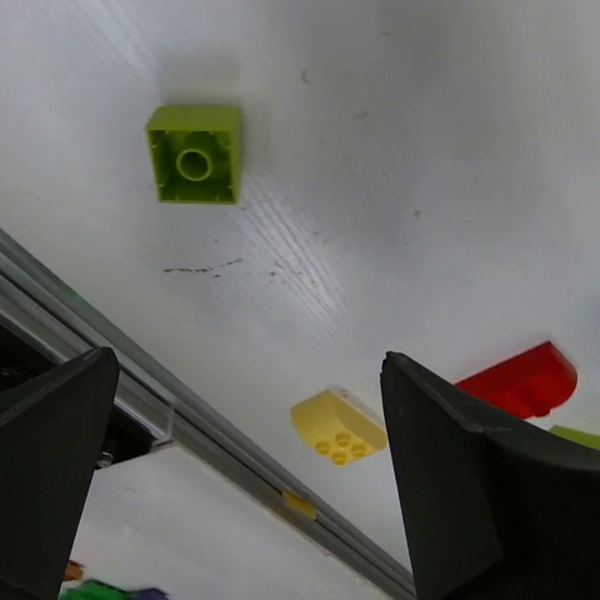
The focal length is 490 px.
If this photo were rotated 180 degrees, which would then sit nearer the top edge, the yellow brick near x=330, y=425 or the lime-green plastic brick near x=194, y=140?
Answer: The yellow brick
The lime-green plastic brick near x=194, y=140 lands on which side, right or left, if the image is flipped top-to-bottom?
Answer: Left
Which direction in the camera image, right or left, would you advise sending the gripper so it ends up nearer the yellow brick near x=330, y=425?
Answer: Right
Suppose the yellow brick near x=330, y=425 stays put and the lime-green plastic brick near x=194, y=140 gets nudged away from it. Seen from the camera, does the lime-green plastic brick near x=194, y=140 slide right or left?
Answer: Left
